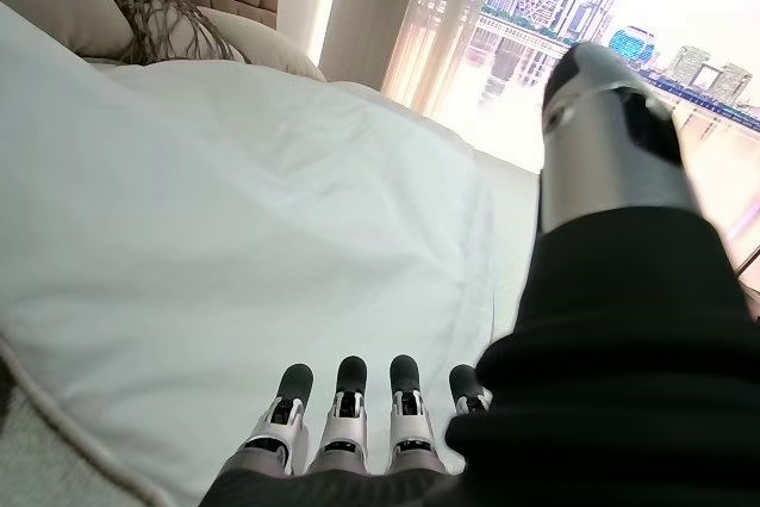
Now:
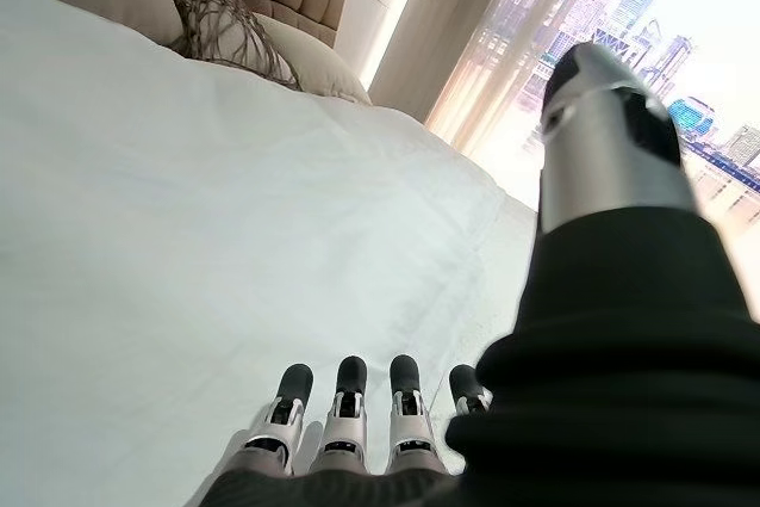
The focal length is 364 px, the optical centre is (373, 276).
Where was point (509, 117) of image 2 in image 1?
[460, 74]
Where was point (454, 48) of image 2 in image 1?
[395, 12]
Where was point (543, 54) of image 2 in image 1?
[483, 6]
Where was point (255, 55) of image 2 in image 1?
[207, 48]
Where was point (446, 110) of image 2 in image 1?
[398, 77]
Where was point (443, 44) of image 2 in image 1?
[384, 10]
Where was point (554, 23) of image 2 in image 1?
out of view
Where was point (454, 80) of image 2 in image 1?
[401, 45]
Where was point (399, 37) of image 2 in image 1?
[339, 10]
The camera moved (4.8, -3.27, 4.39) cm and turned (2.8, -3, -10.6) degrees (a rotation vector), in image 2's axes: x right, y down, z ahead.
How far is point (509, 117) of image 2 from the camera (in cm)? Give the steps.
Match in image 1: (460, 74)
Lens distortion: small
Without the rotation = (460, 74) rotated by (-2.8, 3, 10.6) degrees = (512, 114)
Disparity in x = 512 - 509 = 3 px, too small to triangulate
Depth by eye ≈ 274.2 cm
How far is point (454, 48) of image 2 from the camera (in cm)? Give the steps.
Match in image 1: (395, 12)
Lens distortion: small
Without the rotation = (395, 12) rotated by (-2.8, 3, 10.6) degrees = (459, 46)
Disparity in x = 459 - 454 = 5 px, too small to triangulate
Depth by eye ≈ 264.2 cm
